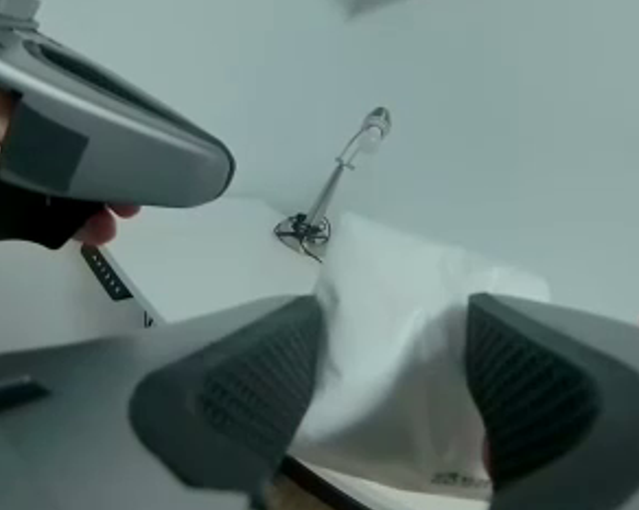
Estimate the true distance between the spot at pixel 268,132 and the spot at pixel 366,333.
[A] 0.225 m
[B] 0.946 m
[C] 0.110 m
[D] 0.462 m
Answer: B
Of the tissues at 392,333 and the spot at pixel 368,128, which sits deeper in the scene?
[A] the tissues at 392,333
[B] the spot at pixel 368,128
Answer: B
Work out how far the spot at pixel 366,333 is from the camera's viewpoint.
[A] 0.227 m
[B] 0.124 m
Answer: B
